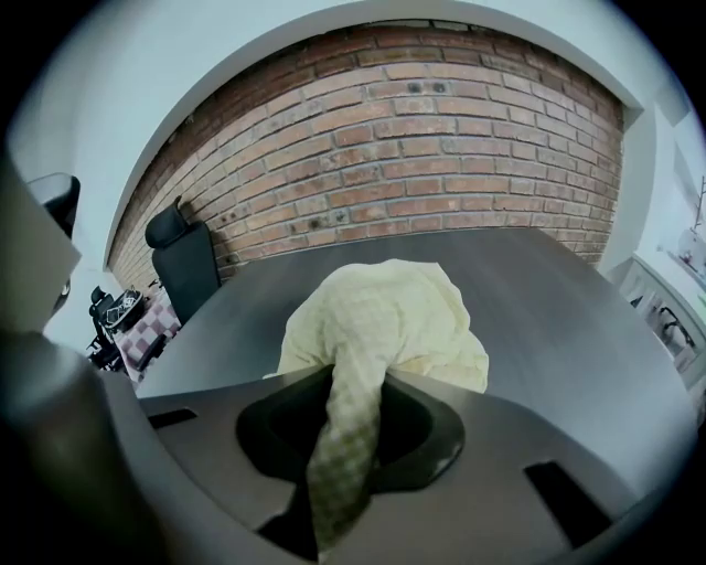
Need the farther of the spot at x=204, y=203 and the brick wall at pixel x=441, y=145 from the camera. the spot at x=204, y=203
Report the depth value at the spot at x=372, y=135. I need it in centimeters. 36.8 centimeters
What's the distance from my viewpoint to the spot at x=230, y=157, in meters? 0.423 meters
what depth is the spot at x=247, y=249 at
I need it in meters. 0.638 meters
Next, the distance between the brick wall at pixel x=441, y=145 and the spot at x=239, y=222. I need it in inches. 29.2 inches
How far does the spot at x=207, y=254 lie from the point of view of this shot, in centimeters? 53.9 centimeters
